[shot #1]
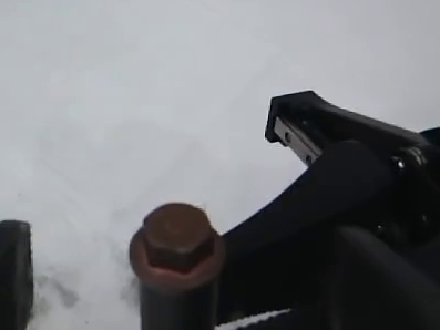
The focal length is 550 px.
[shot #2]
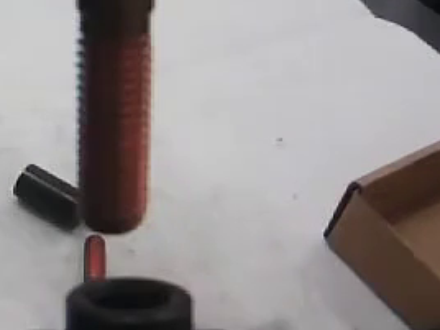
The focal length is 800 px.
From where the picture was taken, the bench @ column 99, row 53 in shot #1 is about 55.0 cm away.
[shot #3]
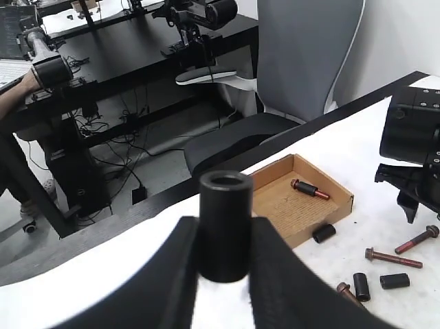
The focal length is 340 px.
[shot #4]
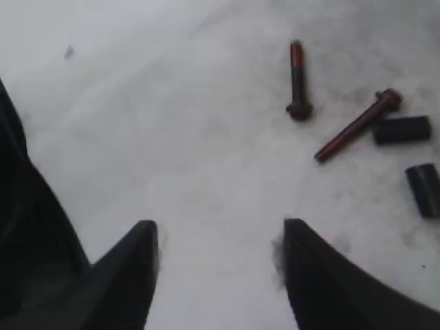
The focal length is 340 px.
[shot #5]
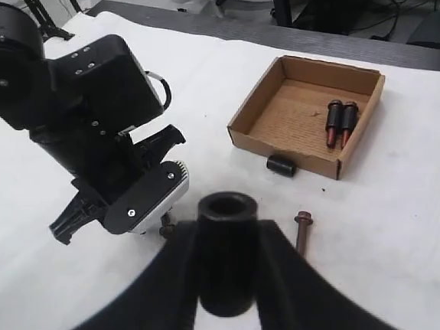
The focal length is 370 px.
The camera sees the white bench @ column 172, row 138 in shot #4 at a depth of 31.2 cm.
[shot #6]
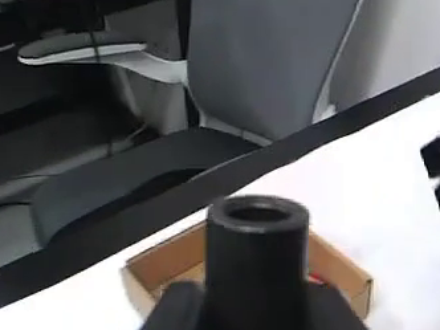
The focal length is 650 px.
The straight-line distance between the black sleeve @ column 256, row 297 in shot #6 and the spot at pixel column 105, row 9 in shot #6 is 131.5 cm.
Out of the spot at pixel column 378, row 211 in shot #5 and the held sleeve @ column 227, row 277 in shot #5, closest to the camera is the held sleeve @ column 227, row 277 in shot #5.
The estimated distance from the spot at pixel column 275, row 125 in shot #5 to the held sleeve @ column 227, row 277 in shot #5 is 42.7 cm.
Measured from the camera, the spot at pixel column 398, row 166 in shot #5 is 44.0 cm away.
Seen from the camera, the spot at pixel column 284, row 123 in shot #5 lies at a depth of 51.8 cm.
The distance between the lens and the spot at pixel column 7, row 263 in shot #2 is 34.9 cm.
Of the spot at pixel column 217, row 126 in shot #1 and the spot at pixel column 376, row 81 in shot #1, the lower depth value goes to the spot at pixel column 217, row 126 in shot #1.
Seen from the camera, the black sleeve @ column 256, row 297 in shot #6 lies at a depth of 10.6 cm.
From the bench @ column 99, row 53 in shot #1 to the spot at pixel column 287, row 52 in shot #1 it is 24.4 cm.
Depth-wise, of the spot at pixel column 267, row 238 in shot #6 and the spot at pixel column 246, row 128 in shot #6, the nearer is the spot at pixel column 267, row 238 in shot #6.
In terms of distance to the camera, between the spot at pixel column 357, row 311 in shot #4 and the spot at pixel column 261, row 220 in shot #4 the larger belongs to the spot at pixel column 261, row 220 in shot #4.
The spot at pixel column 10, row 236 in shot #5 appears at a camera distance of 51.2 cm.
